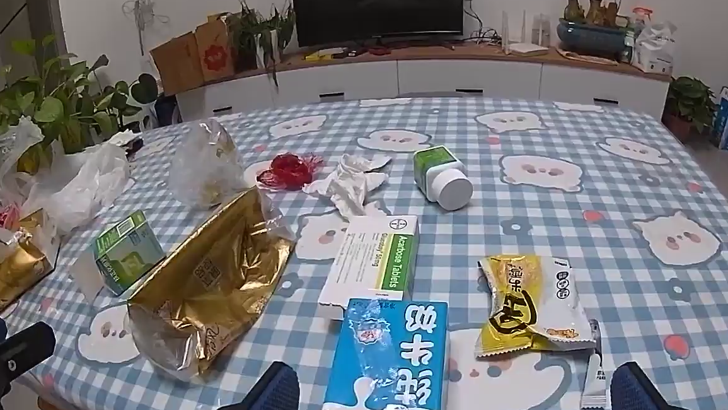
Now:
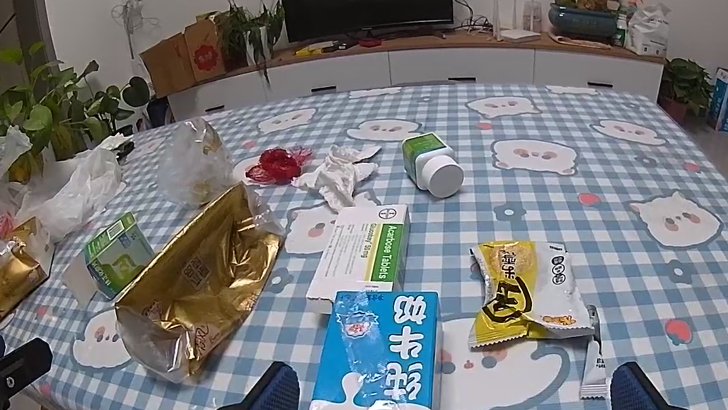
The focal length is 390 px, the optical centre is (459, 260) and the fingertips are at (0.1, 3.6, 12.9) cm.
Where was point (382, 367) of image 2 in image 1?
[393, 373]
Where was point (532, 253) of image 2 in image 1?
[538, 268]
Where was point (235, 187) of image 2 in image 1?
[249, 191]
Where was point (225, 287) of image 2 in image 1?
[236, 289]
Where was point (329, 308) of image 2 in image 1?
[340, 314]
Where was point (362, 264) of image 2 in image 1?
[373, 272]
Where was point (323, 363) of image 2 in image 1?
[334, 367]
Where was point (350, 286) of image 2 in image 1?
[362, 293]
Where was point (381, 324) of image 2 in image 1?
[393, 331]
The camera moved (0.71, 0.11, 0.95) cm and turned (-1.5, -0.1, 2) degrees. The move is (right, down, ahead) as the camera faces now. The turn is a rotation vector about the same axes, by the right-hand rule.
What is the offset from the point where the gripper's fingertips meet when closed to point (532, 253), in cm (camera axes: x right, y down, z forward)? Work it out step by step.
In image 1: (538, 268)
Lens distortion: small
Without the rotation = (538, 268) rotated by (1.5, 0.1, -2) degrees = (539, 255)
Disparity in x = 539 - 532 = 7 px, too small to triangulate
Depth ≈ 29.3 cm
Right of the camera = (x - centre x) × depth / focal length = (532 - 459) × 29.3 / 390 = 5.5 cm
Down from the camera = (y - centre y) × depth / focal length = (253 - 260) × 29.3 / 390 = -0.5 cm
From the fingertips = (right, down, depth) - fingertips = (5.5, -0.5, 29.3) - (0.1, 3.6, 12.9) = (5.4, -4.1, 16.4) cm
If I closed now, would that point be between the fingertips? no
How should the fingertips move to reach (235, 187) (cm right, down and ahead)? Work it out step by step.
In image 1: (249, 191)
Lens distortion: too large to triangulate
Depth ≈ 28.2 cm
Right of the camera ≈ -18.6 cm
Down from the camera ≈ -6.1 cm
From the fingertips = (right, down, depth) - fingertips = (-18.6, -6.1, 28.2) - (0.1, 3.6, 12.9) = (-18.7, -9.7, 15.3) cm
If I closed now, would that point be between the fingertips? no
